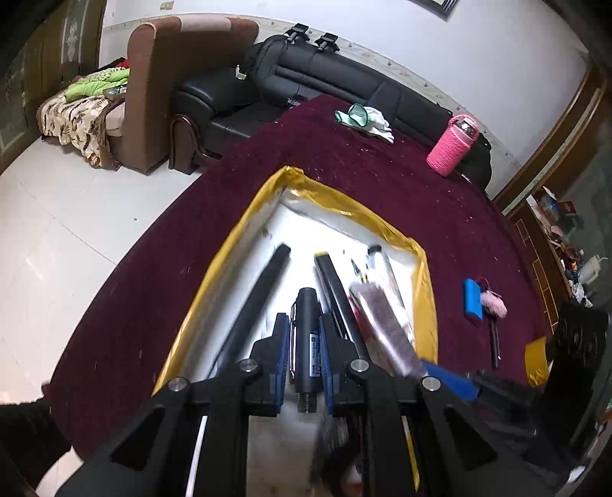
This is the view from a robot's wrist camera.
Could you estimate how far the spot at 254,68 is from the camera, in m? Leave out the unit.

1.084

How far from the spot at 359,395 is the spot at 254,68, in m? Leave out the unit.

1.612

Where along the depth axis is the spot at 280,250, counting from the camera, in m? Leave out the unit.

0.200

